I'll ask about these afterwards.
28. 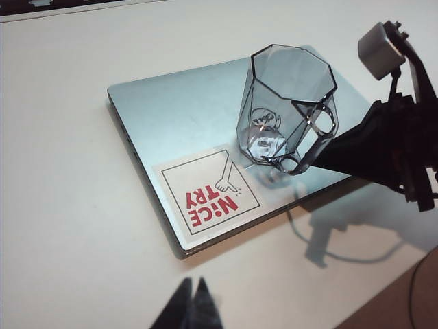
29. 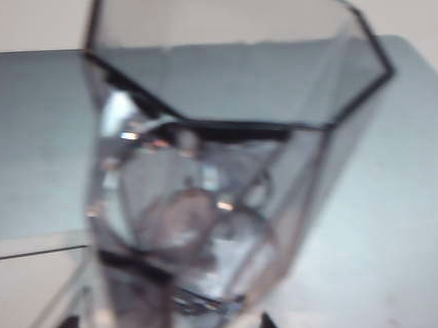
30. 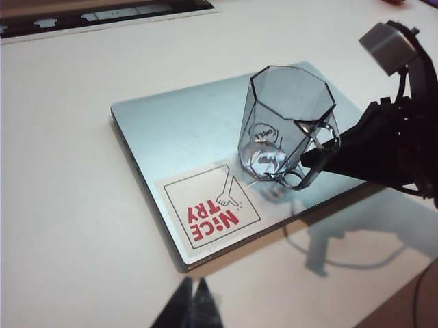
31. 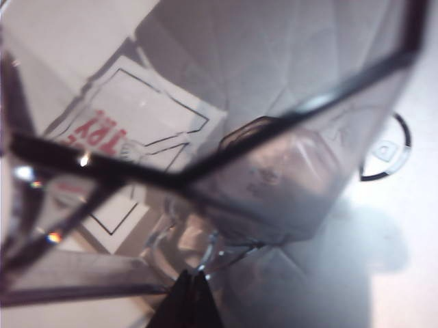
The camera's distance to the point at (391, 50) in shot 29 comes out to 32.0 cm.
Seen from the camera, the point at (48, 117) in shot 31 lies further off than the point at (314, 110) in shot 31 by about 7.6 cm.
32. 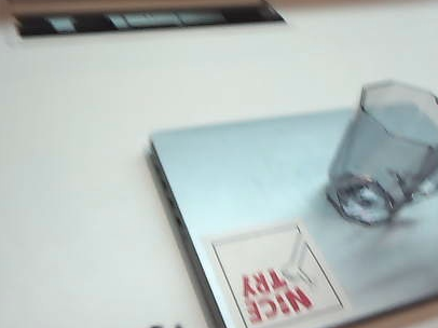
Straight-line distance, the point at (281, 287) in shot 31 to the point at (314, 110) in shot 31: 8.2 cm.
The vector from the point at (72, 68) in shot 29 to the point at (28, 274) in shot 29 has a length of 13.0 cm.
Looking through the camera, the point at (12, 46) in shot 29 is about 30.5 cm away.
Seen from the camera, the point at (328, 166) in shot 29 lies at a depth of 23.3 cm.
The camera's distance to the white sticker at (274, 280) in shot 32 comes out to 37.0 cm.
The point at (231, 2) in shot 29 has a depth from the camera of 37.8 cm.
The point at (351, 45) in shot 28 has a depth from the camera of 55.4 cm.
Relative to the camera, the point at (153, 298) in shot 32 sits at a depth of 36.4 cm.
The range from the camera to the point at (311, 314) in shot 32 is 35.5 cm.
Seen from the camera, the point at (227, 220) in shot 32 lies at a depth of 40.3 cm.
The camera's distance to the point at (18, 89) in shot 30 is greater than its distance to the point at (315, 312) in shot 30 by 11.7 cm.
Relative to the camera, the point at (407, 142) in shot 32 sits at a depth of 35.5 cm.
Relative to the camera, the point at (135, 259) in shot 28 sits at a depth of 28.7 cm.
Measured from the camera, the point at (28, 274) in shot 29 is 17.7 cm away.
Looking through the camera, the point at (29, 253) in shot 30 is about 28.3 cm away.
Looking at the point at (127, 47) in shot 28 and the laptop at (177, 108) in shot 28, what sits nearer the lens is the laptop at (177, 108) in shot 28.
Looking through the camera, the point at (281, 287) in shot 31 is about 12.5 cm away.
